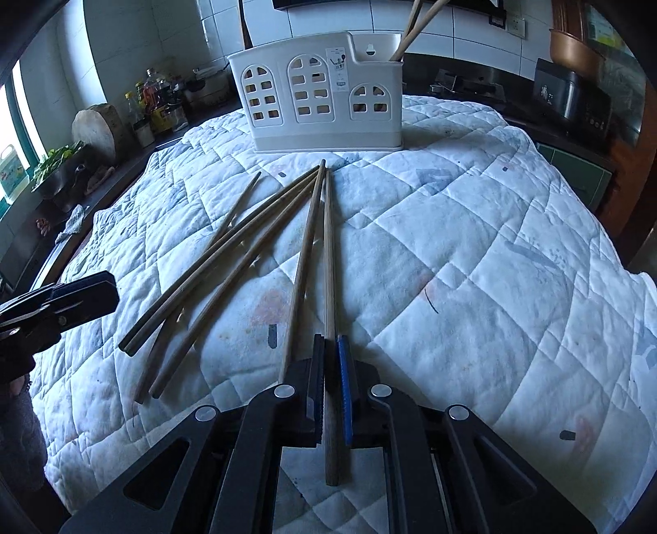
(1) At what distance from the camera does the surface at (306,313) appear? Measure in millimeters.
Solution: Around 143 mm.
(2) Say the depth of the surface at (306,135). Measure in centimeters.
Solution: Around 26.1 cm.
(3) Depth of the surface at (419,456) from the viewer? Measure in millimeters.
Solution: Around 50 mm.
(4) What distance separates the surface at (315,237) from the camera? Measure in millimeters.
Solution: Around 179 mm.
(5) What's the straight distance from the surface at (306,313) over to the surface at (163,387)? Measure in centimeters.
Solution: Around 10.0 cm.
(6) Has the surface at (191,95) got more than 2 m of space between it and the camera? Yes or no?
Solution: No.
